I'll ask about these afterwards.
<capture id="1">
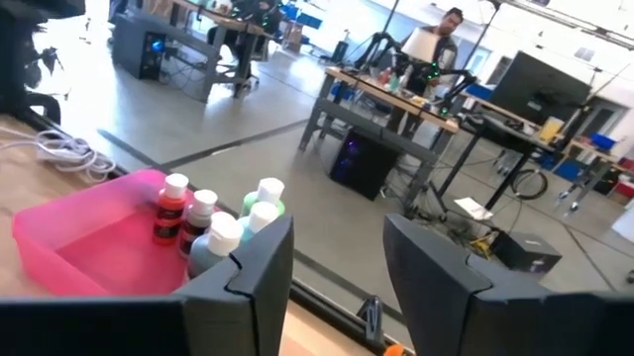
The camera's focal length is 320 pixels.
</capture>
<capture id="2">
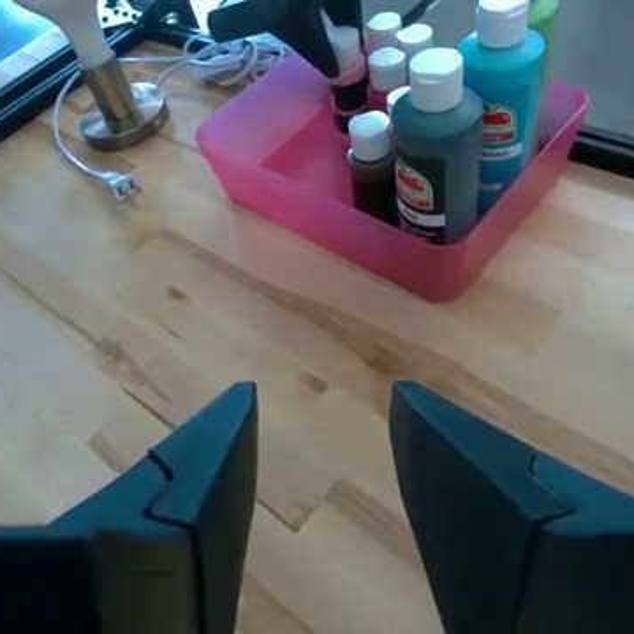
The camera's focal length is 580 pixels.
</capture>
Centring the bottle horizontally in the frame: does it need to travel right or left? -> Left
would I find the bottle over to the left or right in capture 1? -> Left
